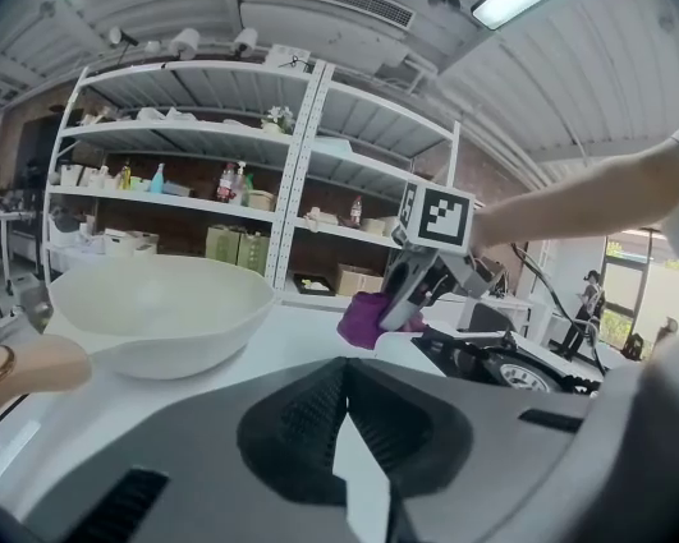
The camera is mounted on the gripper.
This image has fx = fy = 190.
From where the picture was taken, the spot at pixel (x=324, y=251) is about 1.71 m away.
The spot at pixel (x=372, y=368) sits 0.10 m from the camera.
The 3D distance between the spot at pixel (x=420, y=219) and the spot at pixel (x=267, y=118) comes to 1.14 m.
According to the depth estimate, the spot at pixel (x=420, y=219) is 0.18 m from the camera.
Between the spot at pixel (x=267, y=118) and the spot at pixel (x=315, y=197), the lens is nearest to the spot at pixel (x=267, y=118).
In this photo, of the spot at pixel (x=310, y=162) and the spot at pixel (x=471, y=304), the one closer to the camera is the spot at pixel (x=310, y=162).
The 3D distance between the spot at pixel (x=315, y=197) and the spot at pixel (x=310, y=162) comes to 0.41 m.
